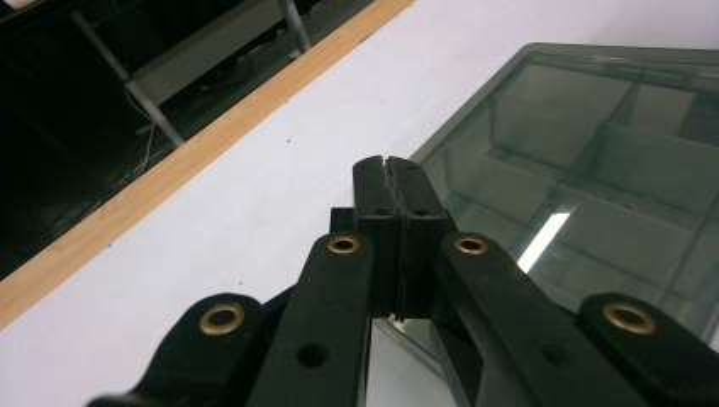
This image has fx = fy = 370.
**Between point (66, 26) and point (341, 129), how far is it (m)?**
1.422m

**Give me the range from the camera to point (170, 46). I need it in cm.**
164.8cm

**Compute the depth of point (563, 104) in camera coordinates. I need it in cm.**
20.6cm

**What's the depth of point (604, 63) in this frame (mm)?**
207mm

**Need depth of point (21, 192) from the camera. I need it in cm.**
148.0cm

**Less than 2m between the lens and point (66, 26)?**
Yep

